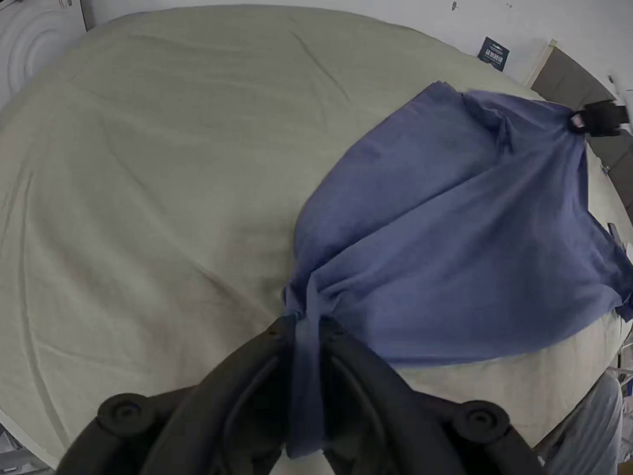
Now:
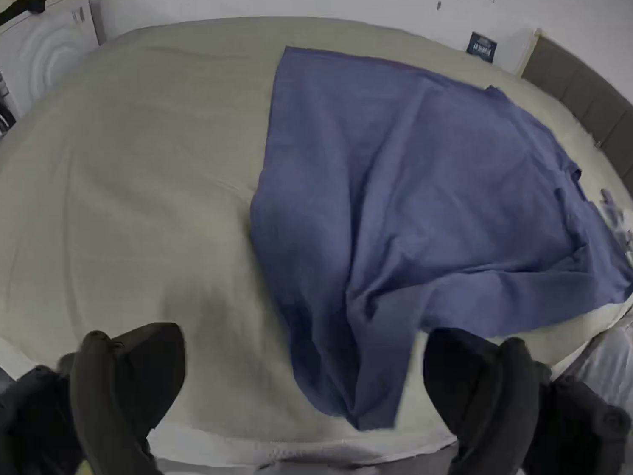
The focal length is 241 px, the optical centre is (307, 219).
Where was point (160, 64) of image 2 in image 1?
[139, 59]
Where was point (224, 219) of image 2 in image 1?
[206, 321]
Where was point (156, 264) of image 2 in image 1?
[127, 372]
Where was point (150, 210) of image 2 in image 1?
[111, 294]
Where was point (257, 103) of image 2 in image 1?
[250, 126]
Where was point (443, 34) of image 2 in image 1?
[456, 36]
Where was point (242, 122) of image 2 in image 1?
[228, 157]
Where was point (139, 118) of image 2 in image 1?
[103, 138]
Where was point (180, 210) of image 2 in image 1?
[148, 300]
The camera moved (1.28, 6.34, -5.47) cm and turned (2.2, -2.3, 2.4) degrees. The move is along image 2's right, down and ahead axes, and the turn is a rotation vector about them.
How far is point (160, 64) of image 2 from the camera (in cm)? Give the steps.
In image 1: (139, 59)
Lens distortion: too large to triangulate
Depth ≈ 34.7 cm
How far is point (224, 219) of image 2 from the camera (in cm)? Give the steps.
In image 1: (206, 321)
Lens distortion: too large to triangulate
Depth ≈ 17.3 cm
